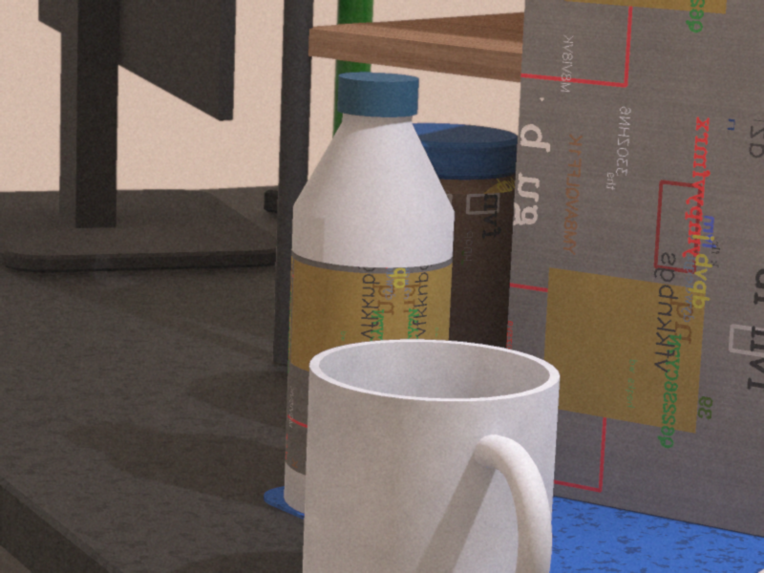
[request] Which one is closer to the lens, point (x=718, y=32) or point (x=46, y=18), in this image?
[reply] Point (x=718, y=32), it seems.
[request] What's the camera depth reading for point (x=3, y=300)?
[reply] 116.5 centimetres from the camera.
[request] Which has the larger distance to the camera, point (x=660, y=75) or point (x=155, y=53)?
[reply] It's point (x=155, y=53).
[request] whether point (x=216, y=268) is farther from the viewer than point (x=200, y=511)
[reply] Yes.
[request] How far would I have to move to get from point (x=660, y=75) to point (x=46, y=18) in a straight line?
[reply] Roughly 82.3 centimetres.
